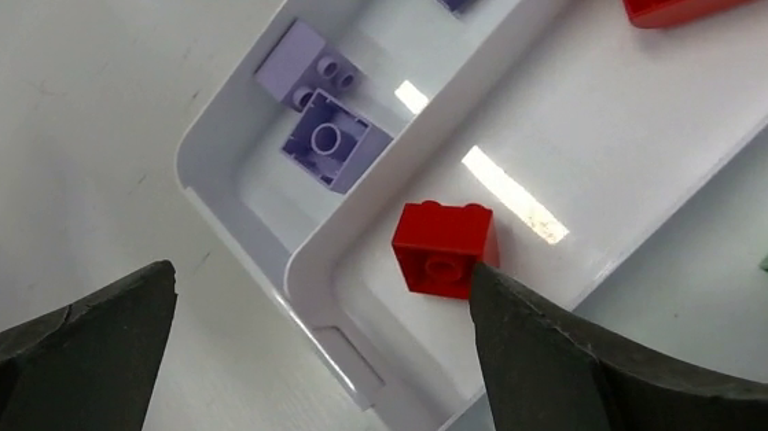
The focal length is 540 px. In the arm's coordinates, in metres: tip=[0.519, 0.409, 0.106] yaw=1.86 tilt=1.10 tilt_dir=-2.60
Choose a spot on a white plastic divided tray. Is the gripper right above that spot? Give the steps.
White plastic divided tray: pixel (390, 26)
Where the gripper would land: (400, 282)
Gap right in the picture ≈ -0.007 m
Gap up in the picture ≈ 0.113 m
Picture right, in the arm's axes = (cos(yaw), sin(yaw)) = (cos(1.86), sin(1.86)) = (-0.285, 0.958)
Picture up, in the arm's axes = (-sin(yaw), cos(yaw)) = (-0.958, -0.285)
Move = gap right × picture right + gap up × picture up = -0.007 × (-0.285, 0.958) + 0.113 × (-0.958, -0.285) = (-0.106, -0.039) m
New position = tip + move = (0.519, 0.409) + (-0.106, -0.039) = (0.413, 0.370) m
Length of the move = √((-0.106)² + (-0.039)²) = 0.113 m
Lined up (within 0.02 m)? 0.113 ≥ 0.02, so no
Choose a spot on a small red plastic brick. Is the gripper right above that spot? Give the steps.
Small red plastic brick: pixel (445, 249)
Where the gripper would land: (400, 282)
Gap right in the picture ≈ 0.024 m
Gap up in the picture ≈ 0.010 m
Picture right, in the arm's axes = (cos(yaw), sin(yaw)) = (cos(1.86), sin(1.86)) = (-0.285, 0.958)
Picture up, in the arm's axes = (-sin(yaw), cos(yaw)) = (-0.958, -0.285)
Move = gap right × picture right + gap up × picture up = 0.024 × (-0.285, 0.958) + 0.010 × (-0.958, -0.285) = (-0.016, 0.020) m
New position = tip + move = (0.519, 0.409) + (-0.016, 0.020) = (0.503, 0.429) m
Length of the move = √((-0.016)² + 0.020²) = 0.026 m
Lined up (within 0.02 m)? 0.026 ≥ 0.02, so no
